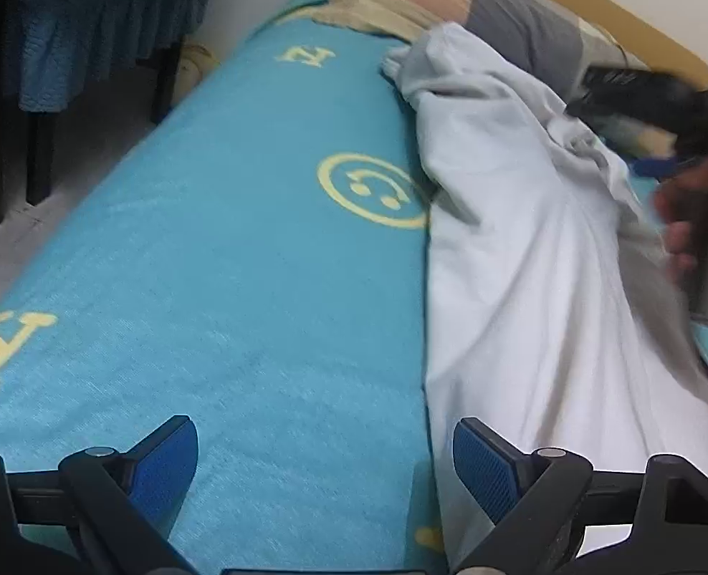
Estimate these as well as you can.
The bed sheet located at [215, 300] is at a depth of 21 centimeters.
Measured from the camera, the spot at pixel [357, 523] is 17 centimeters away.
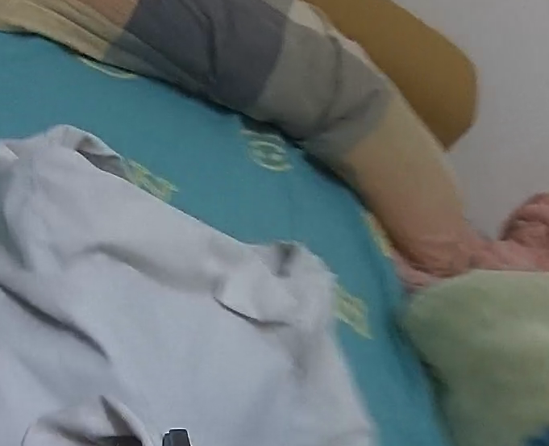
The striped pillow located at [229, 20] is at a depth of 57 centimeters.
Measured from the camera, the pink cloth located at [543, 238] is 91 centimeters away.
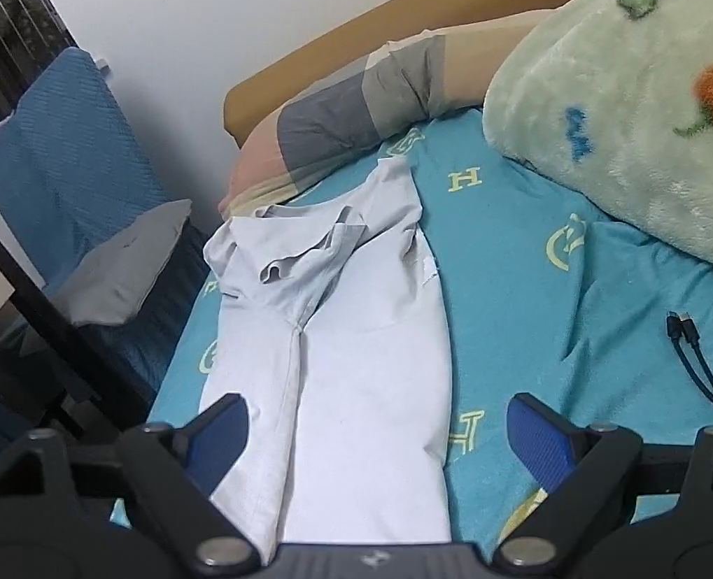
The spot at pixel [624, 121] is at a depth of 36 centimeters.
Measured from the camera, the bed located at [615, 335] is 33 centimeters away.
